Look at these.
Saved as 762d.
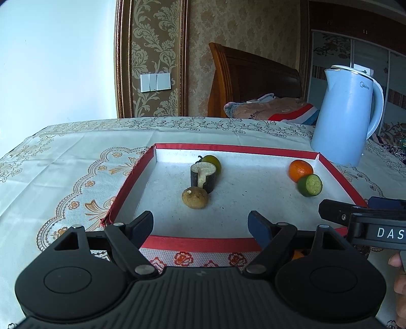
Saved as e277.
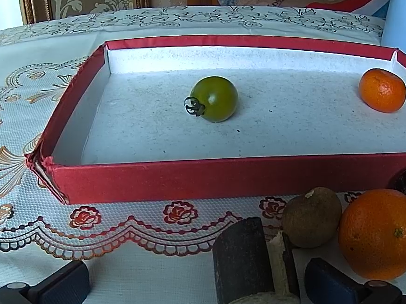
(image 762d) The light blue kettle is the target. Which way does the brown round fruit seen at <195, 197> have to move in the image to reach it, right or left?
right
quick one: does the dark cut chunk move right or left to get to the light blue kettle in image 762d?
right
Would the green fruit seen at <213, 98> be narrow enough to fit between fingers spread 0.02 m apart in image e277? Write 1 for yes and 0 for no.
0
